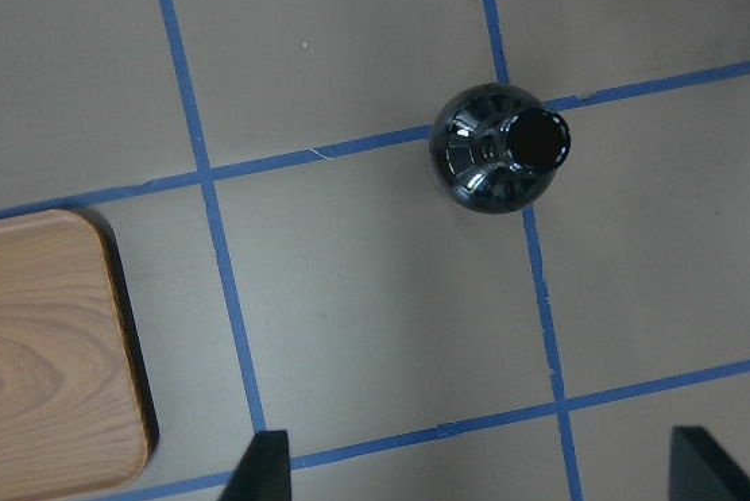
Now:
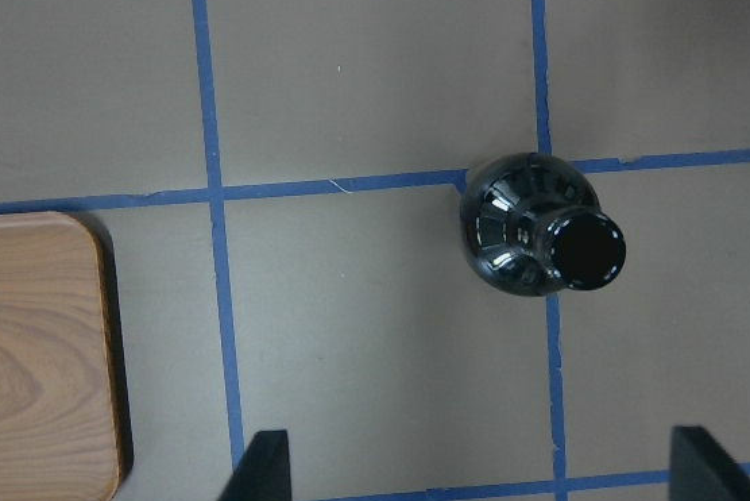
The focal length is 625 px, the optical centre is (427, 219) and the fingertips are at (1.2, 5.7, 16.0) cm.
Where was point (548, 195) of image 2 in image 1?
[505, 112]
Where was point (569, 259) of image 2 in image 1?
[524, 151]
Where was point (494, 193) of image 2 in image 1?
[458, 124]
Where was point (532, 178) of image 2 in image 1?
[489, 103]
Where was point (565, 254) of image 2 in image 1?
[519, 146]
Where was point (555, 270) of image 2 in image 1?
[514, 164]
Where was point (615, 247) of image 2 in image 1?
[560, 129]
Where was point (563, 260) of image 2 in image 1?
[518, 151]
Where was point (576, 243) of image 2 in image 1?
[527, 136]
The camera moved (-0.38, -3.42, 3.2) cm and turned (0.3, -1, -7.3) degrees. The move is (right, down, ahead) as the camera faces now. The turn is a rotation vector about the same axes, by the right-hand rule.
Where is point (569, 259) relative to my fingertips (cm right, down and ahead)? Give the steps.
In image 1: (524, 151)
Lens distortion: small
With the camera's turn undone = (524, 151) rotated by (-0.3, 1, 7.3) degrees = (543, 168)
Shift in y = 168 - 259 = -91 px
Pixels from centre = 168 - 219 = -51 px
Depth = (focal length · move down - pixels from centre · move ahead) / shift = (625 · (-3.42) - (-51) · 3.2) / (-91) = (-2137.5 - (-163.2)) / (-91) = -1974.3 / (-91) = 21.7 cm
Right of the camera = (x - centre x) · depth / focal length = (569 - 427) · 21.7 / 625 = 4.9 cm
Down from the camera = (y - centre y) · depth / focal length = (259 - 219) · 21.7 / 625 = 1.4 cm
From the fingertips = (right, down, depth) - fingertips = (4.9, 1.4, 21.7) - (1.2, 5.7, 16.0) = (3.7, -4.3, 5.7) cm
Between the fingers? no
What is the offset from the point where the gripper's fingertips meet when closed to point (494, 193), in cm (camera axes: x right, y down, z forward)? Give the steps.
In image 1: (458, 124)
Lens distortion: small
With the camera's turn undone = (458, 124) rotated by (-0.3, 1, 7.3) degrees = (481, 133)
Shift in y = 133 - 193 = -60 px
Pixels from centre = 133 - 219 = -86 px
Depth = (focal length · move down - pixels from centre · move ahead) / shift = (625 · (-3.42) - (-86) · 3.2) / (-60) = (-2137.5 - (-275.2)) / (-60) = -1862.3 / (-60) = 31.0 cm
Right of the camera = (x - centre x) · depth / focal length = (494 - 427) · 31.0 / 625 = 3.3 cm
Down from the camera = (y - centre y) · depth / focal length = (193 - 219) · 31.0 / 625 = -1.3 cm
From the fingertips = (right, down, depth) - fingertips = (3.3, -1.3, 31.0) - (1.2, 5.7, 16.0) = (2.1, -7.0, 15.0) cm
Between the fingers? no
